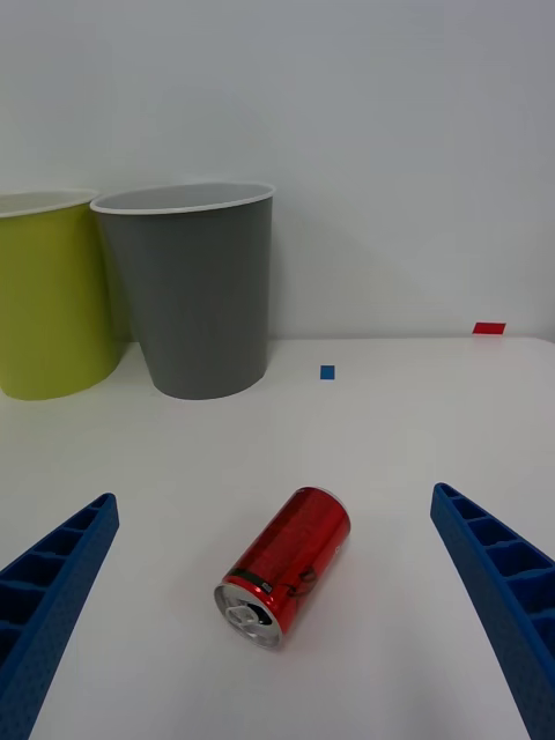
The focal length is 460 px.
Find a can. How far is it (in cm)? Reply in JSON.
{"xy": [286, 562], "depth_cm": 29.4}
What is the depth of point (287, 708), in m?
0.263
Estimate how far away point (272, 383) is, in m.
0.585
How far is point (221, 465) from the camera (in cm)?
45.3
